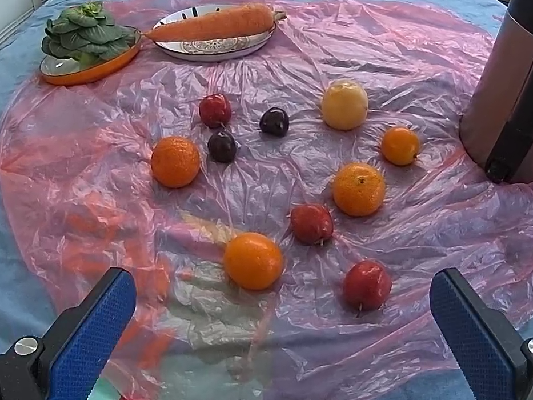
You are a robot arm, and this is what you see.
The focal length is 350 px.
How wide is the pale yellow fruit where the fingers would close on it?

Probably around 4.7 centimeters.

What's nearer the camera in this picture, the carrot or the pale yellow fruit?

The pale yellow fruit, it seems.

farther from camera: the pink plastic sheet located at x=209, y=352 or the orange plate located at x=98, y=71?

Farther: the orange plate

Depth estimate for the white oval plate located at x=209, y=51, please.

Roughly 46.6 centimeters.

